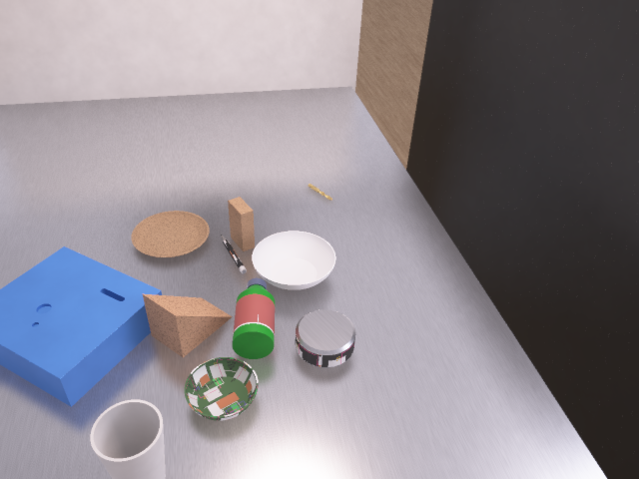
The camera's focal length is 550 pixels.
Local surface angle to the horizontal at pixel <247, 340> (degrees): 90
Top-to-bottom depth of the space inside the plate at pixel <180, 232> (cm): 1
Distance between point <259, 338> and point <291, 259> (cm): 22
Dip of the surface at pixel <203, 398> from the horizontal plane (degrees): 1
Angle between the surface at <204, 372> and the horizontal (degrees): 64
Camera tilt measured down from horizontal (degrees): 38
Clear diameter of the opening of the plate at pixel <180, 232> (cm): 13
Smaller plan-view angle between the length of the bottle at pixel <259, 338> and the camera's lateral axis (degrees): 87
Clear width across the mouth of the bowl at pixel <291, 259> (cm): 13
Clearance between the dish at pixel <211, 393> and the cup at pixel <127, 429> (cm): 6
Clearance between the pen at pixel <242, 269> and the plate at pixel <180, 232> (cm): 2
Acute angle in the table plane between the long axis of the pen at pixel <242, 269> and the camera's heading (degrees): 30
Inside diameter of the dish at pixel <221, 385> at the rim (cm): 9
